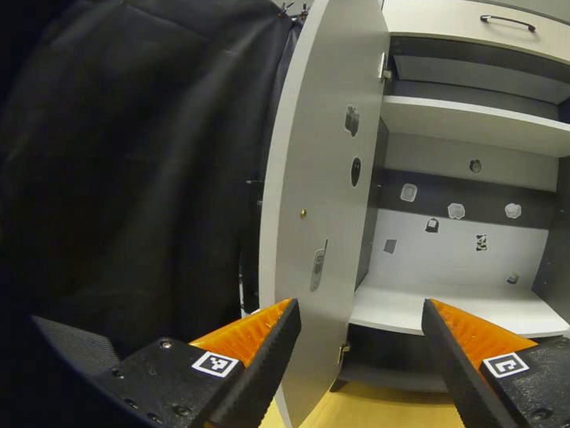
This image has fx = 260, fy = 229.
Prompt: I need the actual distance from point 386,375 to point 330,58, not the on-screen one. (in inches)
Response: It's about 24.9 in.

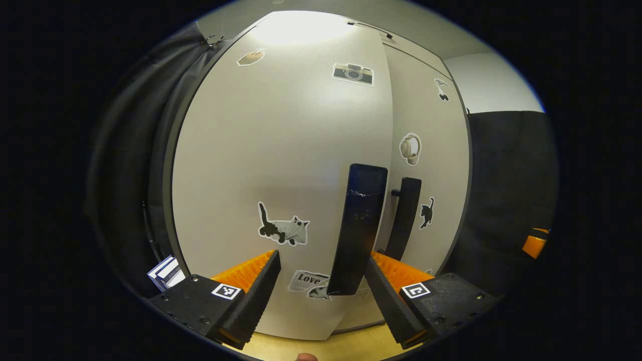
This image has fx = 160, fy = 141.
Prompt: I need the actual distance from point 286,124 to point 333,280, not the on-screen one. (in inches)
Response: It's about 6.4 in.

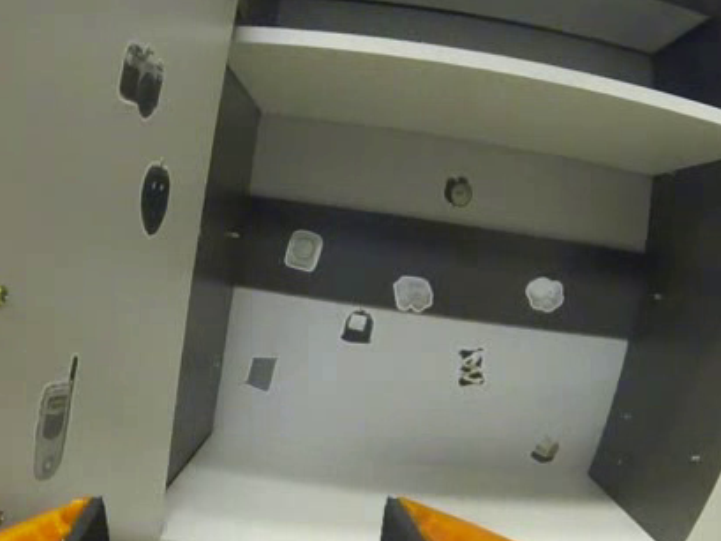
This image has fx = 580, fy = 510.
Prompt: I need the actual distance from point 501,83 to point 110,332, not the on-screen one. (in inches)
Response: It's about 14.1 in.

